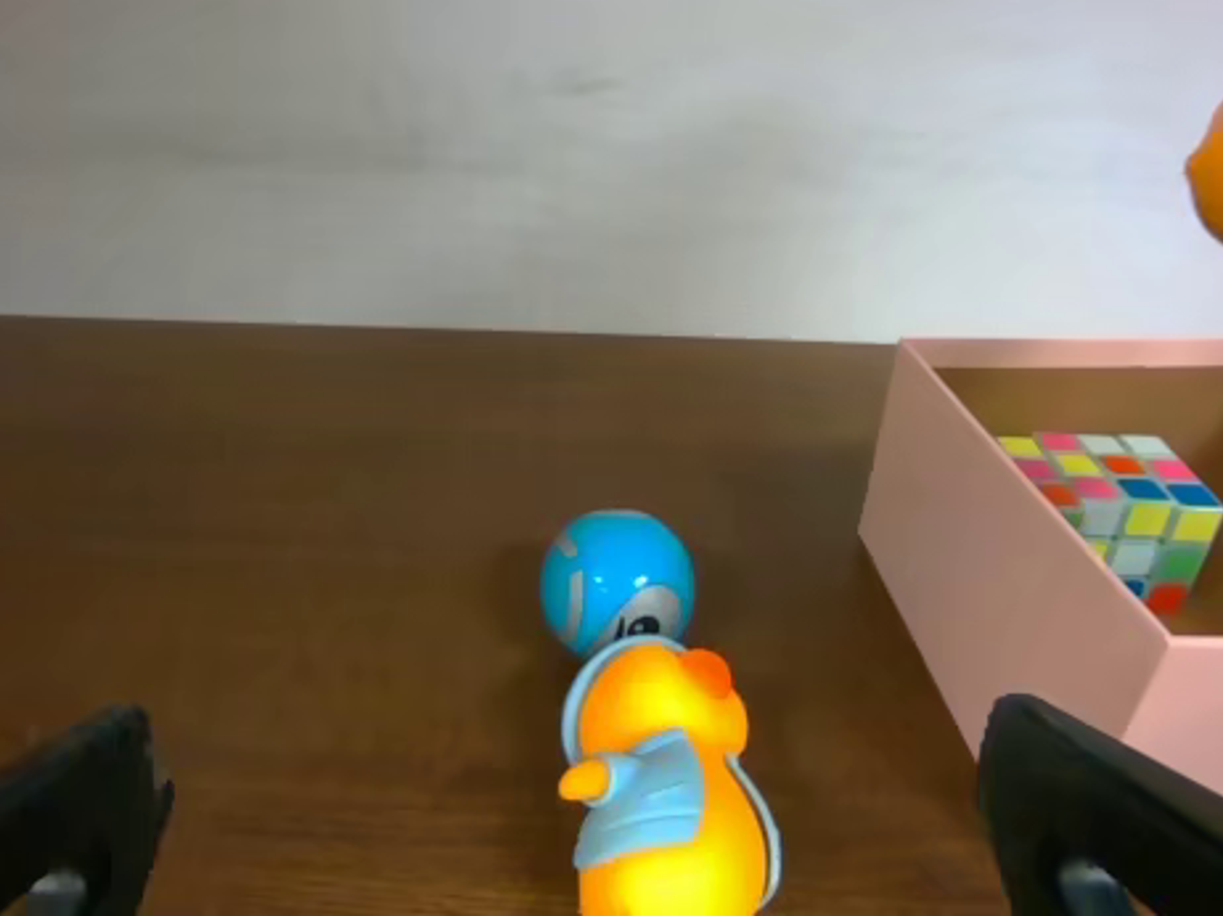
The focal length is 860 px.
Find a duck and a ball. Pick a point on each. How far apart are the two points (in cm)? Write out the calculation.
Duck: pixel (679, 845), depth ≈ 22.2 cm
Ball: pixel (615, 567), depth ≈ 31.4 cm
Difference across the image ≈ 6.0 cm
Depth difference = 31.4 − 22.2 = 9.2 cm
Distance = √(difference across the image² + depth difference²) = √(6.0² + 9.2²) = 11.0 cm
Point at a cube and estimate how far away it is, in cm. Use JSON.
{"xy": [1115, 480], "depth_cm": 35.4}
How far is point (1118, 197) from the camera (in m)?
0.562
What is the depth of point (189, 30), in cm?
55.3
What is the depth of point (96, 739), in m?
0.083
